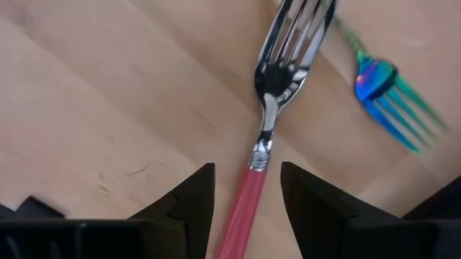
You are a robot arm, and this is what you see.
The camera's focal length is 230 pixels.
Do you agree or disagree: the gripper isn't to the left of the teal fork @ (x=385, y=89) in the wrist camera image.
disagree
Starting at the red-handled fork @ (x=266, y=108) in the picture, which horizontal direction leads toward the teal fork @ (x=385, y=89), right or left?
right
